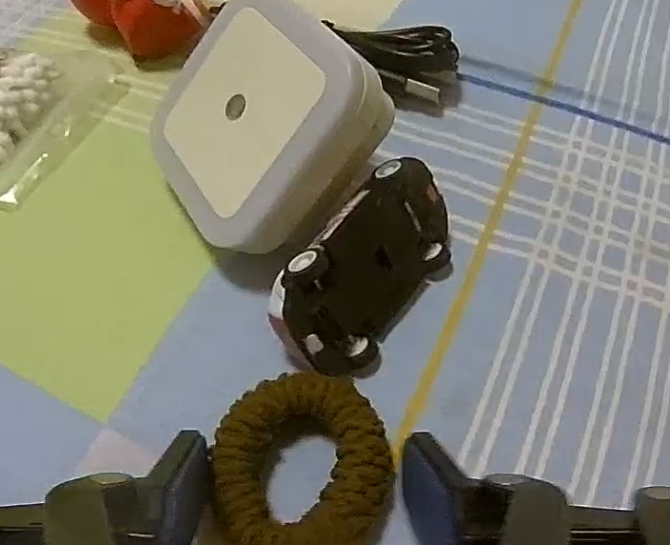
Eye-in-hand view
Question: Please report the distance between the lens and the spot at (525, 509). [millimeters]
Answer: The camera is 87 mm from the spot at (525, 509).

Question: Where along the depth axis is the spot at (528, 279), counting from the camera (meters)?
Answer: About 0.201 m.

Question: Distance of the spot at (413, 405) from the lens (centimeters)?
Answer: It's roughly 17.8 cm from the lens.

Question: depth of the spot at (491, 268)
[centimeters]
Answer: It's about 20.4 cm away.

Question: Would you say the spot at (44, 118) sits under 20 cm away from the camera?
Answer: no

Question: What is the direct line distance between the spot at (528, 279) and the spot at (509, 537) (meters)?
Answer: Roughly 0.130 m in a straight line.

